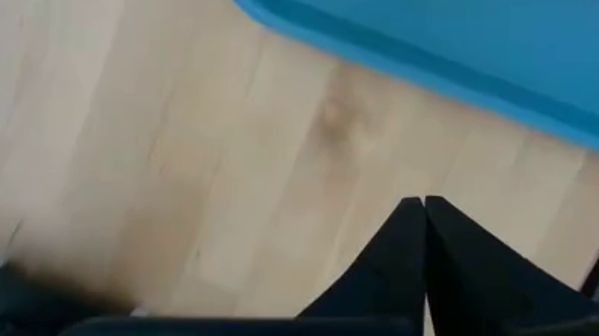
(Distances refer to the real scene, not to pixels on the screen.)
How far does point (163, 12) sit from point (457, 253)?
30.1 cm

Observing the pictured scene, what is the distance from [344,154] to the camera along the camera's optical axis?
13.61 inches

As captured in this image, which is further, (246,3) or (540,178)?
(540,178)

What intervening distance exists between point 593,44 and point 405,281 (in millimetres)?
327

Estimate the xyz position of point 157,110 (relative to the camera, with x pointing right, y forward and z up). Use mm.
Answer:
(-95, 347, 40)

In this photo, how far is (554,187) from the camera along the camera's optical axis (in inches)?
13.44

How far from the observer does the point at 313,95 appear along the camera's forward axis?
0.336 metres

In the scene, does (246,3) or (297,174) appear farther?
(297,174)

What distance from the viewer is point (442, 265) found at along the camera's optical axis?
0.079m

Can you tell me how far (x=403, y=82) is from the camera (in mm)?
329

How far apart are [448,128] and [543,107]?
0.221 feet

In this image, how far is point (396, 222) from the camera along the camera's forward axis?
8.9cm

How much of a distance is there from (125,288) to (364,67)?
23.7cm

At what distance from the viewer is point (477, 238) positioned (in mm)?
79

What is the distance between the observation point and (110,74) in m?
0.343

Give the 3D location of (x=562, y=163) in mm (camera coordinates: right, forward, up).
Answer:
(193, 336, 3)

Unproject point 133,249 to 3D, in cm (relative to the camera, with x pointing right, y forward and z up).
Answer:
(-11.7, 37.4, -5.8)

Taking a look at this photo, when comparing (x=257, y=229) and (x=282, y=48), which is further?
(x=257, y=229)

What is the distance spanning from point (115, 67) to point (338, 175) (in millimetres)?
167

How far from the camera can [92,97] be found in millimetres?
348

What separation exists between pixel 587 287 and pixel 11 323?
0.417 metres
